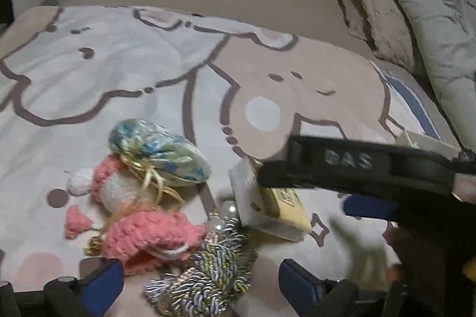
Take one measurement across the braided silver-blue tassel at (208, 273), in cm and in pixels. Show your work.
Real size: about 4.3 cm
Endpoints: (192, 255), (234, 302)
Apparent size = sqrt((234 - 192)^2 + (302 - 255)^2) = 63 px
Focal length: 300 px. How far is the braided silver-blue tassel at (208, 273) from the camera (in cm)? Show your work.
Distance = focal length * real size / apparent size = 300 * 4.3 / 63 = 20.5 cm
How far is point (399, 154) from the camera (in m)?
0.110
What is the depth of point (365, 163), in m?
0.120
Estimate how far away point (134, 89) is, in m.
0.342
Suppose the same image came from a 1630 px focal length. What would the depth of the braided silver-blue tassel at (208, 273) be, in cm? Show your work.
Distance = focal length * real size / apparent size = 1630 * 4.3 / 63 = 111.3 cm
